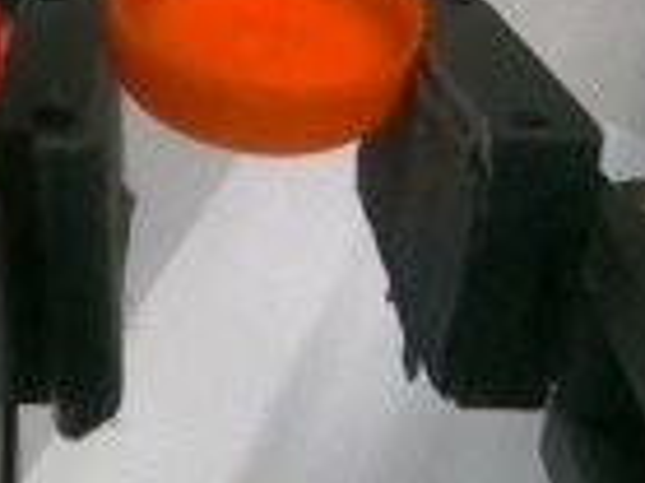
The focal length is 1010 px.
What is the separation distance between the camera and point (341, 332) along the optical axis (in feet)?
0.549

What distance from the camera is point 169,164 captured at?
0.591 feet

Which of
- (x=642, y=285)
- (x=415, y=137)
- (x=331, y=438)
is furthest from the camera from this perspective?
(x=331, y=438)

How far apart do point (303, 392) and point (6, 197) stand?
9.2 cm

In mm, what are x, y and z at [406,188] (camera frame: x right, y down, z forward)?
(8, -5, 99)

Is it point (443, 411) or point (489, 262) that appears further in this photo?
point (443, 411)

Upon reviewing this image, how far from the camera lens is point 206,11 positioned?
0.326ft

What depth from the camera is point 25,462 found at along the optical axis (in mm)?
156

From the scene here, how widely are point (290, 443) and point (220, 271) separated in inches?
1.22

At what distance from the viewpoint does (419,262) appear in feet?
0.316

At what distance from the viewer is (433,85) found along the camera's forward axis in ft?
0.306

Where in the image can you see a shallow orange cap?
[266,25]

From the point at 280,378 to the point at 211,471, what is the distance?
18 mm

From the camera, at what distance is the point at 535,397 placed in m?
0.094

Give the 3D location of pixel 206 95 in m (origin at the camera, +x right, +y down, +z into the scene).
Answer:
(-0.010, -0.013, 0.089)

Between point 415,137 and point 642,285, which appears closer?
point 642,285

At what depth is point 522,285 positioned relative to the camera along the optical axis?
8.8 centimetres

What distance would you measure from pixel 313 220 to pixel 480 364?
0.087 metres
